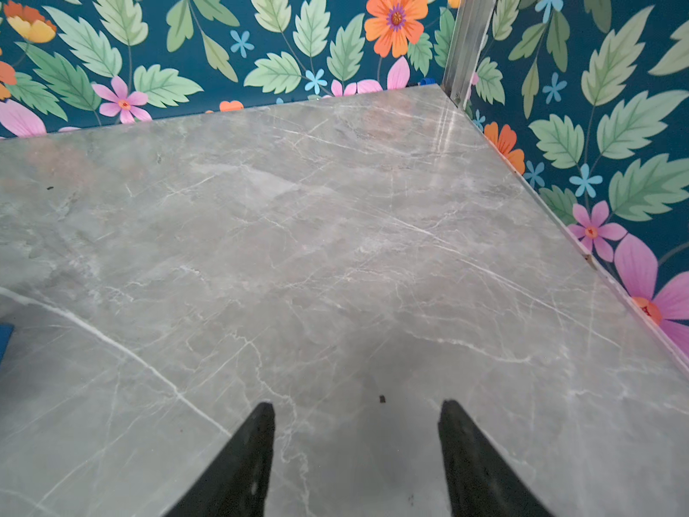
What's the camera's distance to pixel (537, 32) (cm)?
31.8 cm
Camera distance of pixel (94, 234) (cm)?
26.1 cm
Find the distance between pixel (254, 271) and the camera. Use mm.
239 mm
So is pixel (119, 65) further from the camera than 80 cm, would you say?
nope
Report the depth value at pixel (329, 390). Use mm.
190 mm
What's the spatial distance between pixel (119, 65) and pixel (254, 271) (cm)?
32.2 cm
